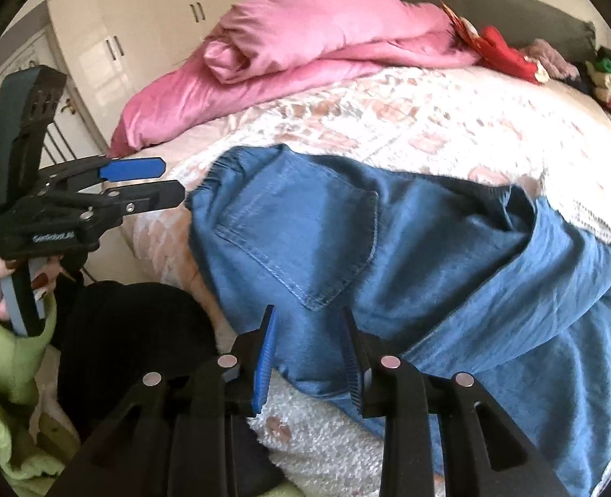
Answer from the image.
(1) If I'm looking through this camera, how far away is pixel (432, 310)?
Solution: approx. 5.1 inches
(2) Compute the depth of pixel (346, 418) in camera coordinates.
Solution: approx. 4.8 inches
(3) Between pixel (186, 289) and pixel (488, 408), which is further from where the shot was taken?
Solution: pixel (186, 289)
(4) Which object, pixel (416, 63) or pixel (102, 219), has more distance to the camera?
Solution: pixel (416, 63)
(5) Pixel (489, 237) — depth?
Solution: approx. 5.3 inches
(6) Please compute the straight-line distance between pixel (432, 310) and pixel (102, 219).
Solution: approx. 8.2 inches
